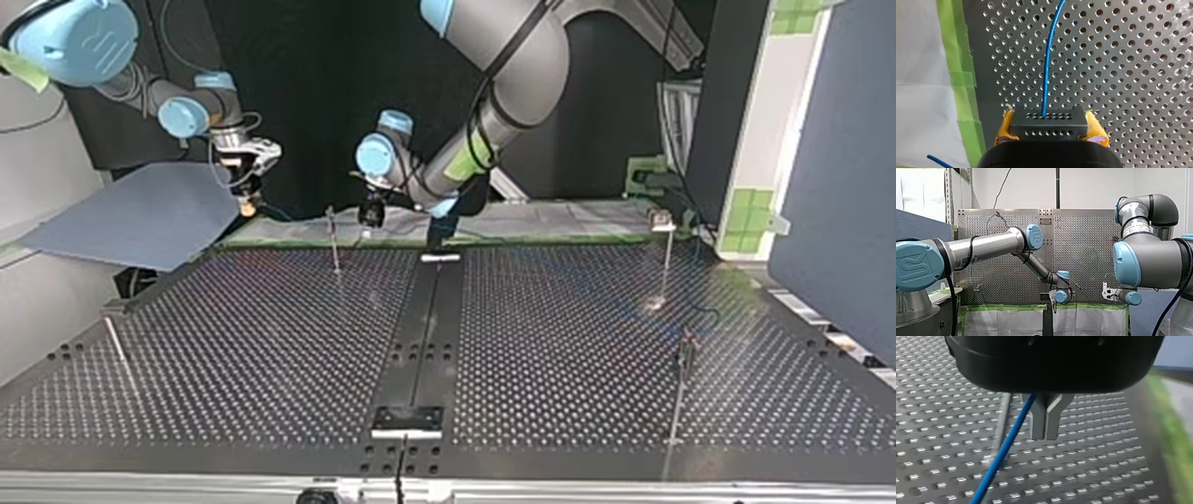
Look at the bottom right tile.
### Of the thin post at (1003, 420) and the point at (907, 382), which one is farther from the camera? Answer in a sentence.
Given the point at (907, 382) and the thin post at (1003, 420), the farther one from the lens is the point at (907, 382).

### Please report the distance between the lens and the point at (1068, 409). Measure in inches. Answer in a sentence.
The distance from the camera to the point at (1068, 409) is 15.2 inches.

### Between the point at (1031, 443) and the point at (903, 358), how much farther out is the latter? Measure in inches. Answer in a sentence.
From the camera, the point at (903, 358) is more distant than the point at (1031, 443) by 4.0 inches.

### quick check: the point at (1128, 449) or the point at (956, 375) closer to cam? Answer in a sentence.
Comparing the point at (1128, 449) and the point at (956, 375), the smaller distance from the camera belongs to the point at (1128, 449).

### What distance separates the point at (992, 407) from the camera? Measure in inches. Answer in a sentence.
From the viewpoint of this photo, the point at (992, 407) is 13.3 inches away.

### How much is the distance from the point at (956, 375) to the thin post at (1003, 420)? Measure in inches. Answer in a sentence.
The straight-line distance between the point at (956, 375) and the thin post at (1003, 420) is 7.1 inches.

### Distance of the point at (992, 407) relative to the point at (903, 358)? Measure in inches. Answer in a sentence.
The 3D distance between the point at (903, 358) and the point at (992, 407) comes to 5.9 inches.

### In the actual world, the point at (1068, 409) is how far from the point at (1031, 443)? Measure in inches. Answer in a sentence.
The point at (1068, 409) and the point at (1031, 443) are 4.2 inches apart.

